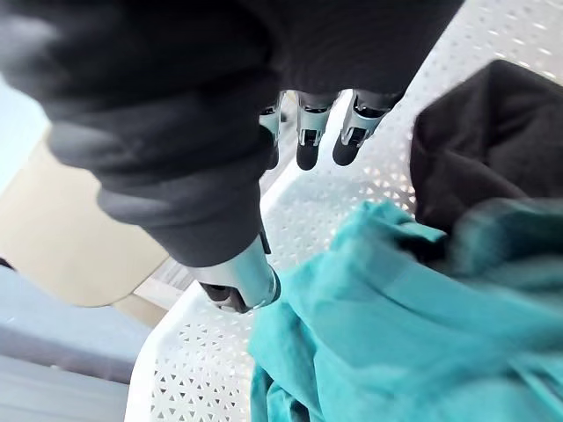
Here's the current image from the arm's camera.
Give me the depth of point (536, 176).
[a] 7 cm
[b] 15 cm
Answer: [b] 15 cm
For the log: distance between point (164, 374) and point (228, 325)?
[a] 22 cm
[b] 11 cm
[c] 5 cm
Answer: [c] 5 cm
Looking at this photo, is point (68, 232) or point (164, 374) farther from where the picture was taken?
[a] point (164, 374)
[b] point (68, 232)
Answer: [b] point (68, 232)
